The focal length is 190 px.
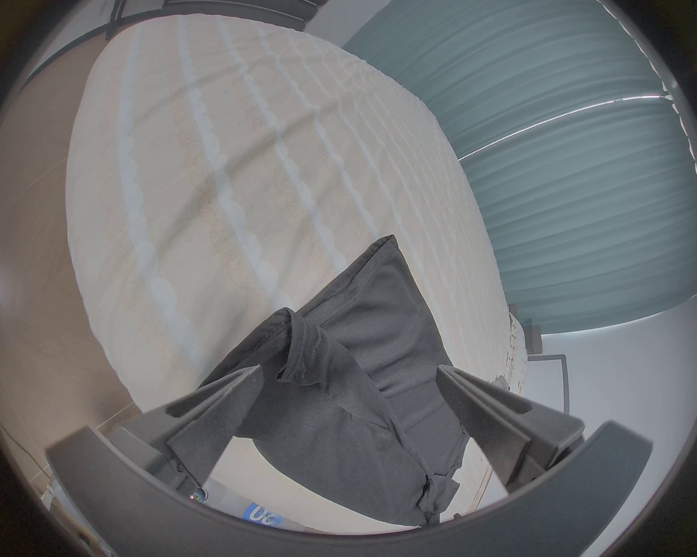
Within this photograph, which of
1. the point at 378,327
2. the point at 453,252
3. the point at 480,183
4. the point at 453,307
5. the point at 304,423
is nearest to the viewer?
the point at 304,423

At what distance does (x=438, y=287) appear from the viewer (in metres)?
0.344

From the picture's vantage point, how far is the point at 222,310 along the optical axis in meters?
0.124

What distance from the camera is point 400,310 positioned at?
0.801 ft

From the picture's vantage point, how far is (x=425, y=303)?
0.285 m

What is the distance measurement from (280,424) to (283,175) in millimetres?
233

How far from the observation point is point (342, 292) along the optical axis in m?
0.192

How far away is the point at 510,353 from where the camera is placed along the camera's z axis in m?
0.921

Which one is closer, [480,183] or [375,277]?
[375,277]

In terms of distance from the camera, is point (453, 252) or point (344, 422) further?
point (453, 252)

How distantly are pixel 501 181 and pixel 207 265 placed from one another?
169.6 centimetres

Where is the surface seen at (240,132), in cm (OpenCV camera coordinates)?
(-10.9, -14.8, 14.4)

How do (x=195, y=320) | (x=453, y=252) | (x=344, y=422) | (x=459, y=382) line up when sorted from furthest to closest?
(x=453, y=252), (x=344, y=422), (x=195, y=320), (x=459, y=382)

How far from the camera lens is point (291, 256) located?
16.8cm

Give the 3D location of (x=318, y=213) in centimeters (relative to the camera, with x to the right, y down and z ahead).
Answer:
(-3.2, -7.1, 19.6)

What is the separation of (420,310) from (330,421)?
0.194 m

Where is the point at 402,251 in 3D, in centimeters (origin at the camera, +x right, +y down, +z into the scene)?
(8.4, -4.3, 28.4)

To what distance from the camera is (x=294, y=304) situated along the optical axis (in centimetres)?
16.2

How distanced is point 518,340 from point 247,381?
1613mm

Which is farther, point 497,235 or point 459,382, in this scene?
point 497,235

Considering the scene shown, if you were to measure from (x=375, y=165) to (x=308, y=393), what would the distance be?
0.330 m

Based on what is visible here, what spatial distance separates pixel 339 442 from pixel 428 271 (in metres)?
0.294

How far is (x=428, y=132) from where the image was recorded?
619 mm
